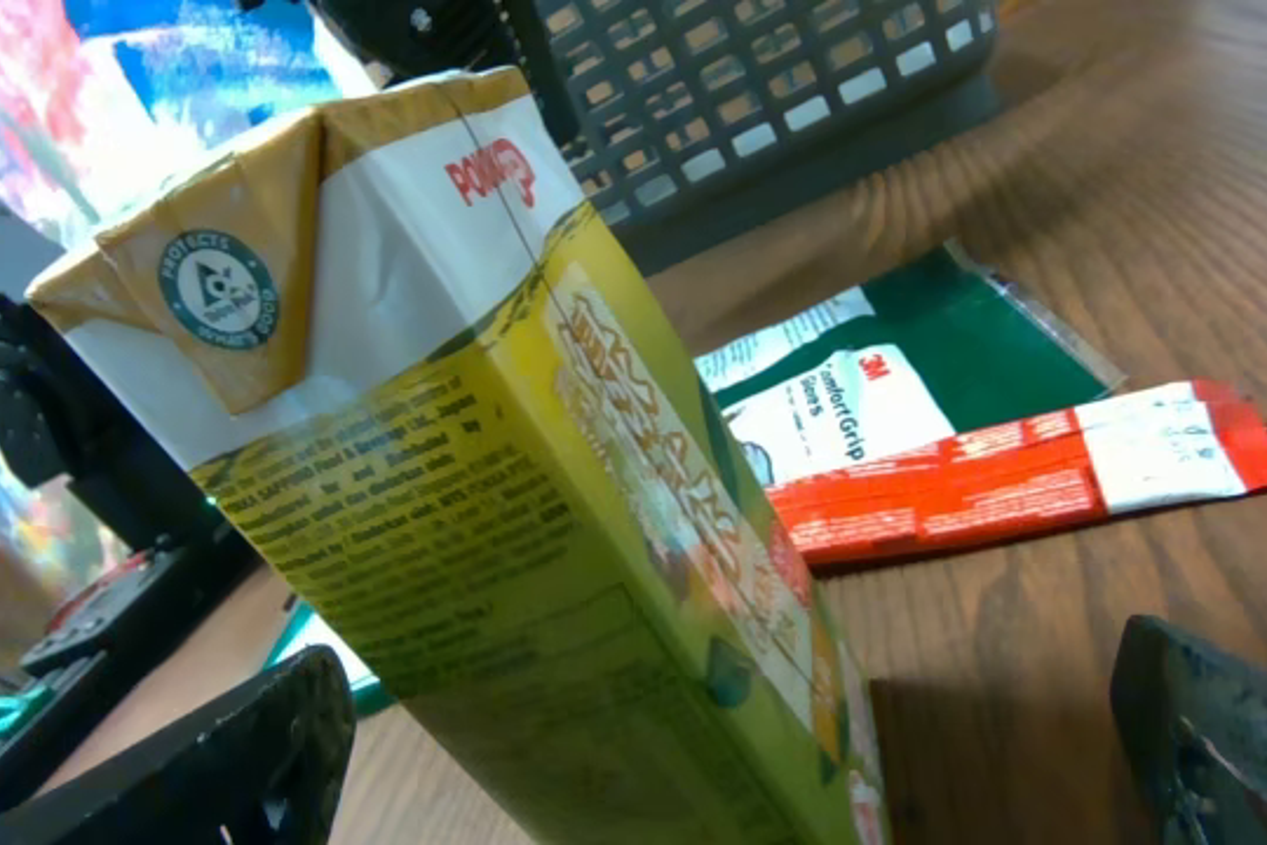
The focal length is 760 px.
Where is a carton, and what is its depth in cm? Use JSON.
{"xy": [367, 318], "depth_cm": 7.0}
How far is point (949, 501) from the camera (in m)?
0.178
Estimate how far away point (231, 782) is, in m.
0.074
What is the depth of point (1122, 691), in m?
0.094
